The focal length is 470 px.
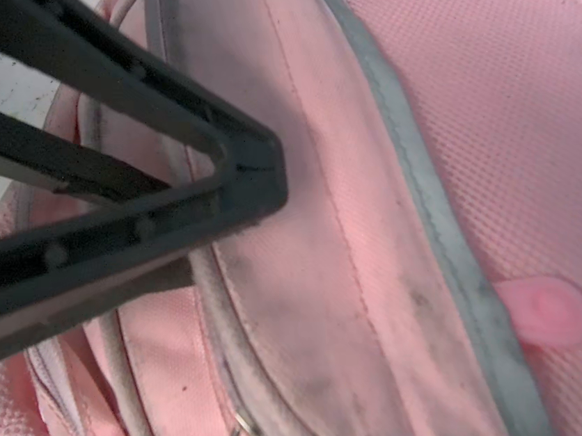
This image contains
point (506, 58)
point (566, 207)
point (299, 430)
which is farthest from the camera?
point (506, 58)

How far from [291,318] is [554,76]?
9.5 centimetres

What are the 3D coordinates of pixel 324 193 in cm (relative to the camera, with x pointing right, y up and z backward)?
(0.7, 0.5, -11.0)

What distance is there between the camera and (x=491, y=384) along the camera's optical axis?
9.0cm

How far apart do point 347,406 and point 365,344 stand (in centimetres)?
1.2

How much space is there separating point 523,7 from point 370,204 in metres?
0.086

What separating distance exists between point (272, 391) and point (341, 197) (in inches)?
1.68

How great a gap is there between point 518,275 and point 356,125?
0.046 m

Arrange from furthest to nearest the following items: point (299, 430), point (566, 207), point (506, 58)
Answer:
point (506, 58) → point (566, 207) → point (299, 430)

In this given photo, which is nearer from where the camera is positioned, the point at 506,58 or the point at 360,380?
the point at 360,380

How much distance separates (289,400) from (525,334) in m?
0.047

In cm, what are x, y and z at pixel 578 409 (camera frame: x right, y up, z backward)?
(5.3, -3.3, -9.2)

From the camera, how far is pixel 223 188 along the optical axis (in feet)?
0.308

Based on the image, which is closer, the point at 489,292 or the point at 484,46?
the point at 489,292

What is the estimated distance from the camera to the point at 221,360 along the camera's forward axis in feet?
0.311

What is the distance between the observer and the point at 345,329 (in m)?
0.096

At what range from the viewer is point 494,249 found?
103mm

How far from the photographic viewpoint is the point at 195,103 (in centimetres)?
9.5

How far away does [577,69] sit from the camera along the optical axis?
0.135 meters

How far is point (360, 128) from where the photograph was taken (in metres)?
0.115

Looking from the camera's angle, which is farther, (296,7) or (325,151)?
(296,7)

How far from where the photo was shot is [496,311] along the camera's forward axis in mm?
96

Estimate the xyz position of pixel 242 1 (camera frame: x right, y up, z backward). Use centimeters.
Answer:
(-1.5, 5.9, -13.8)
